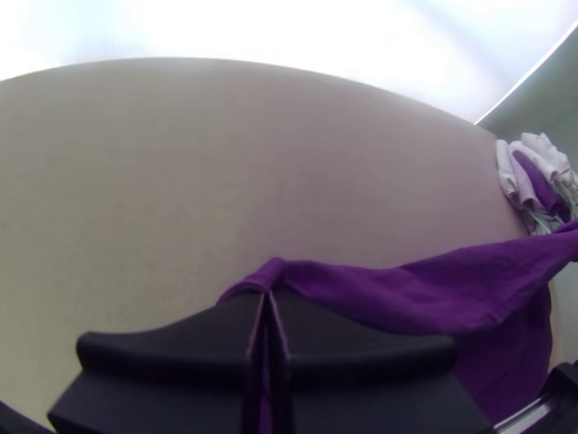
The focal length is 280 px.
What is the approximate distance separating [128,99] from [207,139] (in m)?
0.090

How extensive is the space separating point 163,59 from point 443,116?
51.2cm

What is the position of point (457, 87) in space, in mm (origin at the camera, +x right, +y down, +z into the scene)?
(573, -431, 730)

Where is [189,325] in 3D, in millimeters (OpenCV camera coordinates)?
(-23, 25, 58)

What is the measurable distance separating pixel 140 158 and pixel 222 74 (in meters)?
0.141

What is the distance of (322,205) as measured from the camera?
0.240 m

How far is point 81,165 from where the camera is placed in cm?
16.7

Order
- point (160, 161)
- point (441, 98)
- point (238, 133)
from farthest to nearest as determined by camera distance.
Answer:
point (441, 98), point (238, 133), point (160, 161)

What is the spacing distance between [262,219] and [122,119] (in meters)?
0.150

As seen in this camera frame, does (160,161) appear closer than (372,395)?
No

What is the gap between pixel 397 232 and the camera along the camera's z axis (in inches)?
10.47

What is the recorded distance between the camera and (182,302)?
0.530 ft

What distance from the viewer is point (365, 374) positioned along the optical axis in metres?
0.039

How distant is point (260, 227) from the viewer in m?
0.208

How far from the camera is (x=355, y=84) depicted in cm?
36.7

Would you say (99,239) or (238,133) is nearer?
(99,239)

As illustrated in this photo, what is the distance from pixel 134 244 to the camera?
16.3 cm

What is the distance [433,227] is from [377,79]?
0.535 meters

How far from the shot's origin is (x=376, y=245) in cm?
24.6

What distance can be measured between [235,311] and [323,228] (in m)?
0.164

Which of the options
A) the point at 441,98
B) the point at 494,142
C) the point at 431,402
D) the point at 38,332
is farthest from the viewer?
the point at 441,98

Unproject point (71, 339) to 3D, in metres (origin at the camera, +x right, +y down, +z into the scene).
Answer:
(-0.133, 0.076, 0.120)

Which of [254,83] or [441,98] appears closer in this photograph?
[254,83]
